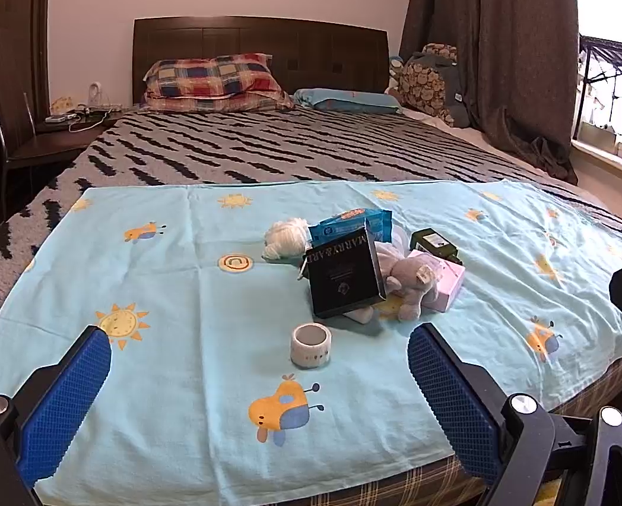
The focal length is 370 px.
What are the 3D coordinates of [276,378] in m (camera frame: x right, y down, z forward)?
(-0.026, 0.104, 0.288)

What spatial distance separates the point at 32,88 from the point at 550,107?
97.27 inches

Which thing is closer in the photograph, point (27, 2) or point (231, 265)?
point (231, 265)

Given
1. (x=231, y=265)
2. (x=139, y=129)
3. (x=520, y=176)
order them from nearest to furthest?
1. (x=231, y=265)
2. (x=520, y=176)
3. (x=139, y=129)

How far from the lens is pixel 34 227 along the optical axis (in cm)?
44.3

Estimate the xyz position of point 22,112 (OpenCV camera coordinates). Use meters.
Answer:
(-1.279, -0.619, 1.171)

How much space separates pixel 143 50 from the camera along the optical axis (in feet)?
5.108

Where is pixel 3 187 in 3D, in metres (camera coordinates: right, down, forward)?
(-1.205, -0.238, 1.051)

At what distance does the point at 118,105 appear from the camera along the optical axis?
1.639m

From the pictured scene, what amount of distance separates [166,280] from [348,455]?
0.887 feet

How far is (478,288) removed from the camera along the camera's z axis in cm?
42.0

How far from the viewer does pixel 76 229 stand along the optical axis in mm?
461

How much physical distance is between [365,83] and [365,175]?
1446 mm

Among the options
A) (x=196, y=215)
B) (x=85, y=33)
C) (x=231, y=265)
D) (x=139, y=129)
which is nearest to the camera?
(x=231, y=265)

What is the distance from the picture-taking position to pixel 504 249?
0.513m

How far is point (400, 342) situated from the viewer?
1.103 feet

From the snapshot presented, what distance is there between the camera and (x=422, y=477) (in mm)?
255

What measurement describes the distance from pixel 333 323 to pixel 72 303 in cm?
27.2

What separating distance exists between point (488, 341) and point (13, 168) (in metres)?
1.560

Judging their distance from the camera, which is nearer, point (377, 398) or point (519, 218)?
point (377, 398)

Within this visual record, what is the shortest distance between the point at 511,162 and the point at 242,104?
114.7 centimetres

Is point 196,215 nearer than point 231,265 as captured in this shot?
No

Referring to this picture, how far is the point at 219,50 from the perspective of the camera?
66.16 inches
